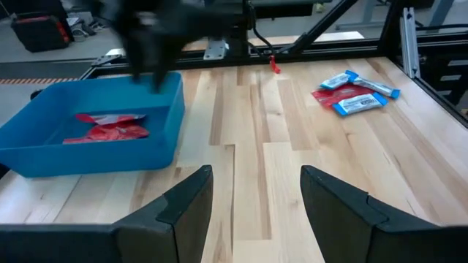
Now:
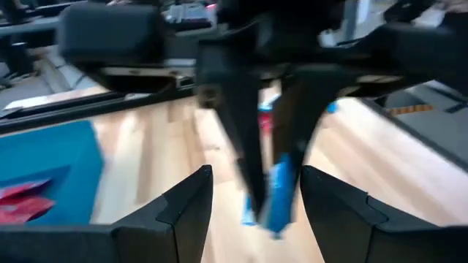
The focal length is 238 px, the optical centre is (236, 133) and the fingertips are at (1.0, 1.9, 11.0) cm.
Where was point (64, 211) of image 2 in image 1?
[156, 140]
